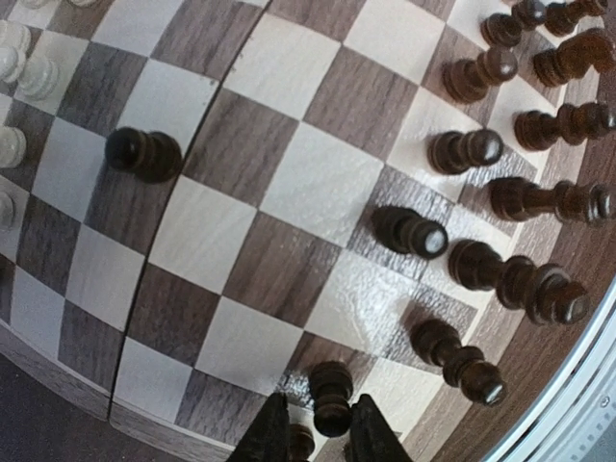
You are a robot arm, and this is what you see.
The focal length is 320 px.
the depth at pixel (x=105, y=398)?
~4.0 in

Find the real distance, not the image one, between pixel (x=473, y=238) and pixel (x=371, y=15).
~3.4 in

Would you say pixel (x=567, y=418) is behind pixel (x=115, y=275), depth-wise, from the camera's view?
Yes

I want to know how far pixel (x=473, y=238) is from the camera.
~4.3 in

Let me know the depth of pixel (x=106, y=393).
~4.0 in

Taking 2.5 in as the threshold, is pixel (x=526, y=369) beyond it from the camera?
Yes

Work out how far pixel (x=371, y=15) is from the camera's viewpoint.
~3.6 in

